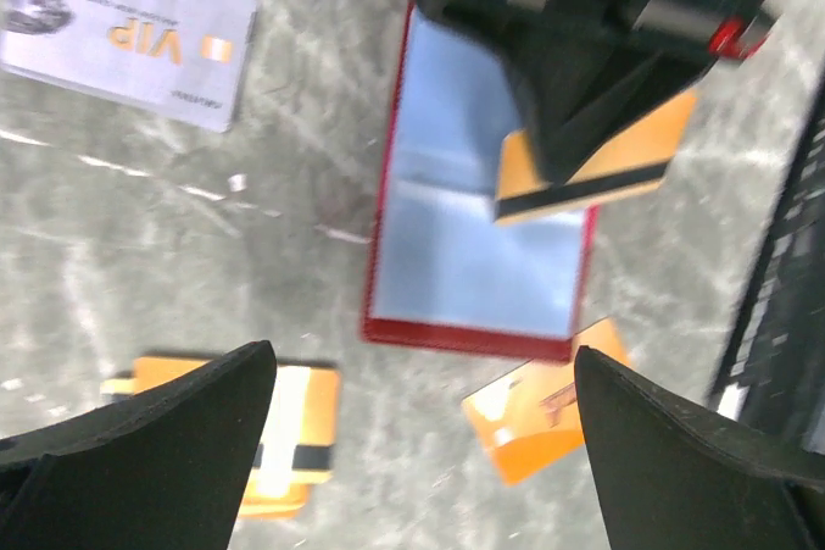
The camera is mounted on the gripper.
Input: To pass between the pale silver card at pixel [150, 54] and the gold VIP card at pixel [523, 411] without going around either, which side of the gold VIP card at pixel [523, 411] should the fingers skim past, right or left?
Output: left
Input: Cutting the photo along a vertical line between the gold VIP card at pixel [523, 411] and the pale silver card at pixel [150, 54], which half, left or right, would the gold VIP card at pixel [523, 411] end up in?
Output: right
